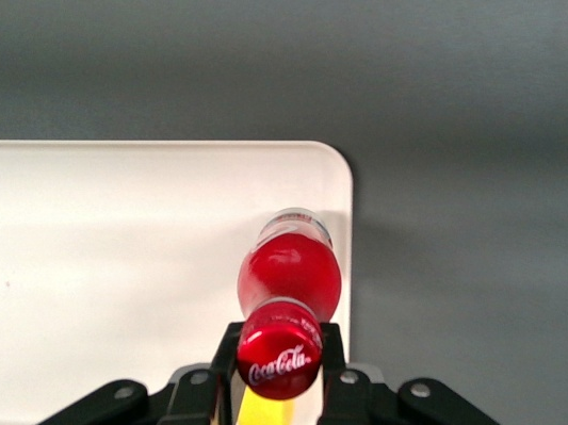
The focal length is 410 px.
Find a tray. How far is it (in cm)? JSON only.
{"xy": [101, 249], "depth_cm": 34.9}
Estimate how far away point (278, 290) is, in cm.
16.3
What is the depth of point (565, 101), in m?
0.33
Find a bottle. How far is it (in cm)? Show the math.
Pixel: (289, 278)
Edges: (240, 303), (337, 303)
Size in the image = 337 - 240 = 97 px
True size ≈ 4.3 cm
Depth = focal length × true size / size in the image = 410 × 4.3 / 97 = 18.2 cm
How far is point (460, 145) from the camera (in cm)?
33.1
